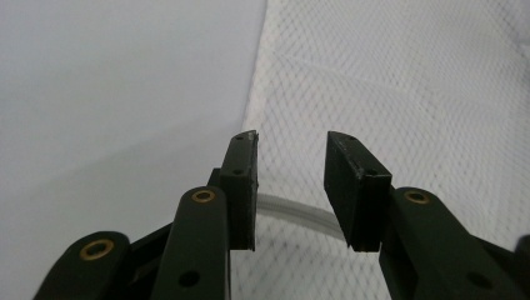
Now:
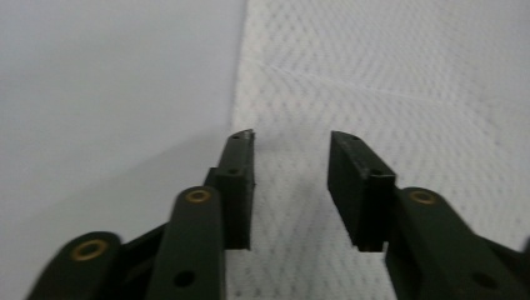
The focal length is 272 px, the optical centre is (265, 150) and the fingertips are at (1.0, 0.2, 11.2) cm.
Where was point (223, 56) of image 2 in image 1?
[243, 43]
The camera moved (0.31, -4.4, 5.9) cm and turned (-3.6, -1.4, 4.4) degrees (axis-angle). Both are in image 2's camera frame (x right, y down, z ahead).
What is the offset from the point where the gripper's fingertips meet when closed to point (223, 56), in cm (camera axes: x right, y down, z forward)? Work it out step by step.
Same point in image 1: (243, 43)
Lens distortion: small
With the camera's turn undone = (243, 43) rotated by (3.6, 1.4, -4.4) degrees = (240, 25)
Shift in y = 25 - 56 = -31 px
Pixels from centre = 25 - 150 = -125 px
Depth = (focal length · move down - pixels from centre · move ahead) / shift = (272 · (-4.4) - (-125) · 5.9) / (-31) = (-1196.8 - (-737.5)) / (-31) = -459.3 / (-31) = 14.8 cm
Right of the camera = (x - centre x) · depth / focal length = (223 - 265) · 14.8 / 272 = -2.3 cm
Down from the camera = (y - centre y) · depth / focal length = (56 - 150) · 14.8 / 272 = -5.1 cm
Offset = (right, down, depth) - fingertips = (-2.3, -5.1, 14.8) - (1.0, 0.2, 11.2) = (-3.3, -5.3, 3.6) cm
Between the fingers? no
